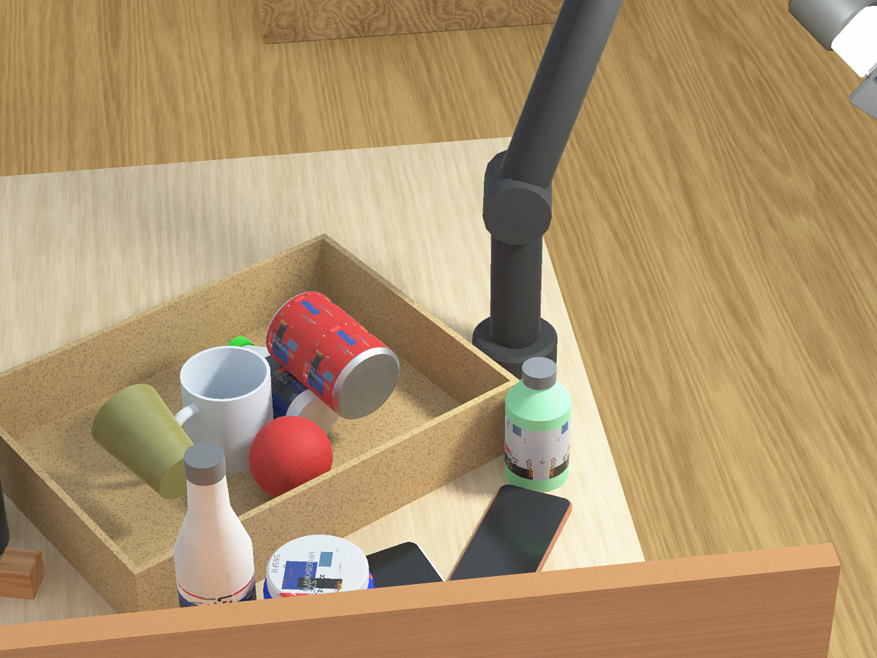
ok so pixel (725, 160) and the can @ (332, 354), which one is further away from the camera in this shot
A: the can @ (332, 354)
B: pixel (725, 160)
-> B
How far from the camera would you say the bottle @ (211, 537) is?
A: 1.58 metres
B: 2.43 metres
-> A
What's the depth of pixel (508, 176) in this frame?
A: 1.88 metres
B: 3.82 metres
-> A
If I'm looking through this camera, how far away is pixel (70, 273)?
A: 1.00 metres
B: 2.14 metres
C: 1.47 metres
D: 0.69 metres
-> B
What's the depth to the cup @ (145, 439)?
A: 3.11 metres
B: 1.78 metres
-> B
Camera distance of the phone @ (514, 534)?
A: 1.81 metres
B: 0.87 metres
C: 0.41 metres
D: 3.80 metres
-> A
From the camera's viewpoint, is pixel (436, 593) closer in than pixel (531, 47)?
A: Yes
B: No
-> A
